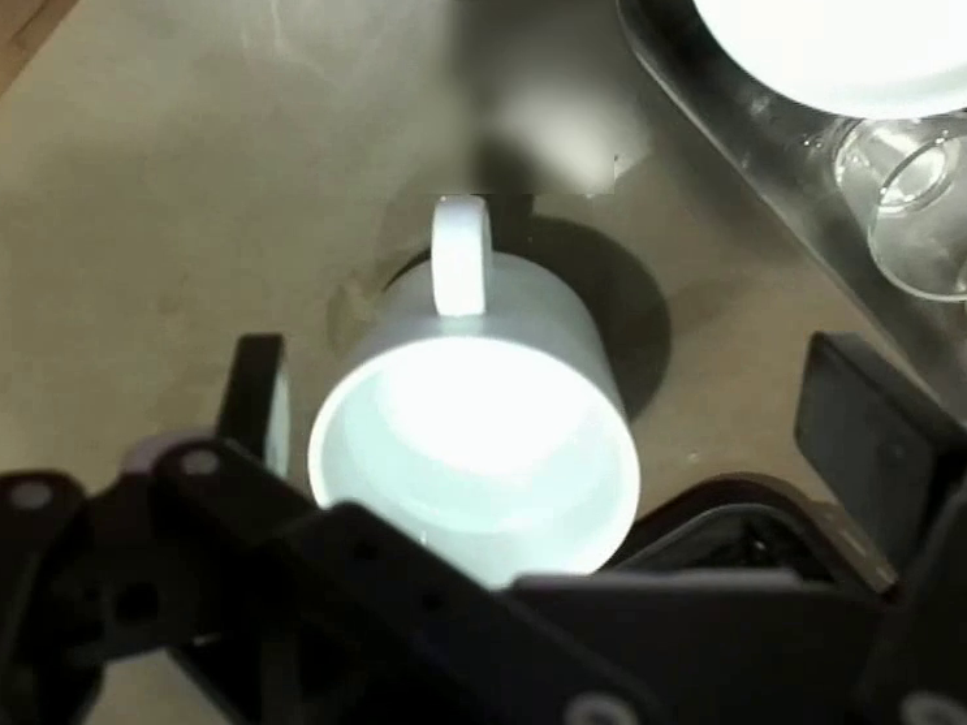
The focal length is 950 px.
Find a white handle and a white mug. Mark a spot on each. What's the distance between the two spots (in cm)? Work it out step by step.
White handle: at (461, 231), depth ≈ 24.6 cm
White mug: at (473, 436), depth ≈ 26.8 cm
Offset in the image plane ≈ 5.7 cm
Depth offset = 26.8 - 24.6 = 2.2 cm
Distance = √(offset in the image plane² + depth offset²) = √(5.7² + 2.2²) = 6.1 cm
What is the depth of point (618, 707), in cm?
7.0
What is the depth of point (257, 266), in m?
0.321
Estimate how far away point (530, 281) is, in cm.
28.2
